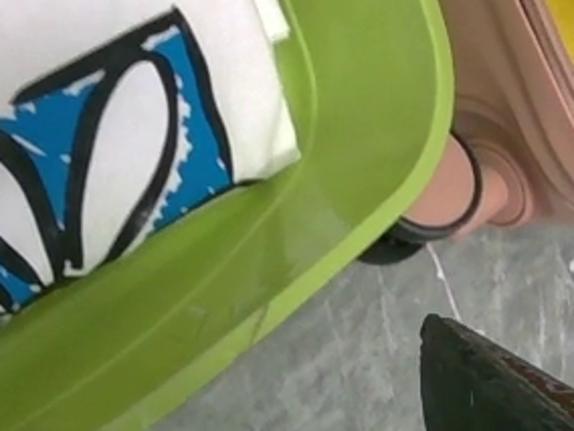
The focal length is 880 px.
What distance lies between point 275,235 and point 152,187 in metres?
0.051

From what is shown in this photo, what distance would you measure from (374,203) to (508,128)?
7.3 centimetres

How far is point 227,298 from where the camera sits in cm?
30.7

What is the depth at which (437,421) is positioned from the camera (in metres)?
0.143

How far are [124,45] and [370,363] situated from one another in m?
0.189

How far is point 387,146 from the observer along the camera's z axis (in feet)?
1.113

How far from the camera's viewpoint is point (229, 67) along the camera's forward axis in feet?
1.111

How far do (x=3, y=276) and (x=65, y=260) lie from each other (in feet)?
0.078

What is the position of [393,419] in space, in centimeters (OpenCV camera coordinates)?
(4.9, 9.6, 41.5)

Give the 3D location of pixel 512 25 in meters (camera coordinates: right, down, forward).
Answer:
(0.079, -0.067, 0.319)

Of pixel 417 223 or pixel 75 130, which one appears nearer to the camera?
pixel 75 130

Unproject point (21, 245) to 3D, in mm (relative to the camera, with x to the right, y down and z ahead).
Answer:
(-91, 10, 290)

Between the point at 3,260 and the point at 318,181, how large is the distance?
0.129 meters

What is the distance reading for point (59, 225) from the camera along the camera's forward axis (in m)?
0.298

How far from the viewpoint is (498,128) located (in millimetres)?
359

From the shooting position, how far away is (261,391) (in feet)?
1.244

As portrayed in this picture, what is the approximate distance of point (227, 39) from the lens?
0.337 metres

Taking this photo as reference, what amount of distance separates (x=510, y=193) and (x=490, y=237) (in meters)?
0.070

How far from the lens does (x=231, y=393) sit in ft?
1.217
